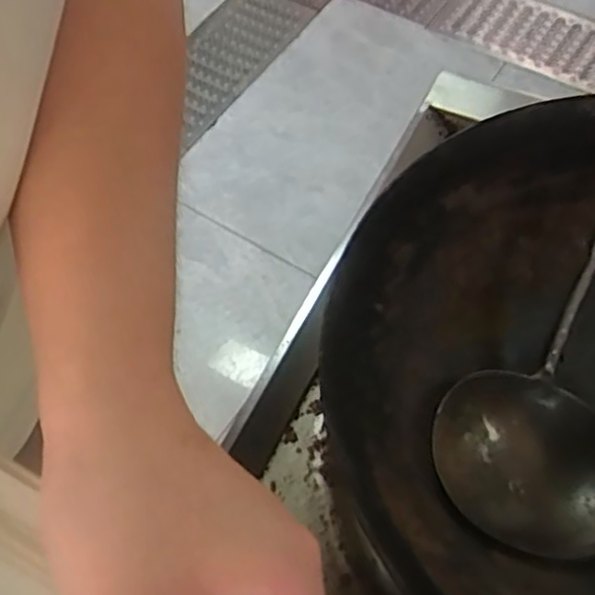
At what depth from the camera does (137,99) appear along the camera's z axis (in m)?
0.28

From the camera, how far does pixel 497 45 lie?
1.87m

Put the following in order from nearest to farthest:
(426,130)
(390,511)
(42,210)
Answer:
(42,210)
(390,511)
(426,130)

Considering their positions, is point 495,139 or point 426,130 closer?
point 495,139

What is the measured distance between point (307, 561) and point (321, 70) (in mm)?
1762

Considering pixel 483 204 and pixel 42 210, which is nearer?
pixel 42 210

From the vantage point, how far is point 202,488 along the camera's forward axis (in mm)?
216

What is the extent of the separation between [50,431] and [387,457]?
9.61 inches

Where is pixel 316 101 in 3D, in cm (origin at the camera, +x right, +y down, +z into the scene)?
(4.7, -50.7, 179.8)

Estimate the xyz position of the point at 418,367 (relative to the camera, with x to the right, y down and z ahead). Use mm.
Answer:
(84, 50, 477)

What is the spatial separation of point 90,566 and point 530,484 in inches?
13.54

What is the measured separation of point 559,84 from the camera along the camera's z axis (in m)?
1.74

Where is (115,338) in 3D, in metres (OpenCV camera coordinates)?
(-0.062, 0.014, 0.228)

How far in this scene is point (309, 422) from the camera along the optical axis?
0.51m

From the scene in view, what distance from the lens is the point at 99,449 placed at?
0.691ft

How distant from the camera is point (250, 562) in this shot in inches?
8.33

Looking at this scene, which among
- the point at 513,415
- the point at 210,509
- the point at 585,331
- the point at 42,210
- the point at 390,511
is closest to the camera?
the point at 210,509

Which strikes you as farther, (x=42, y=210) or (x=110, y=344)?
(x=42, y=210)

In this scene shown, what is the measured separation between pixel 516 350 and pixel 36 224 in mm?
366

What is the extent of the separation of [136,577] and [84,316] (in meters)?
0.09

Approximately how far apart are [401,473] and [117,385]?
24.5 cm

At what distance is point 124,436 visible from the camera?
213 mm

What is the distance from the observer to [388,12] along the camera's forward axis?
1928 mm
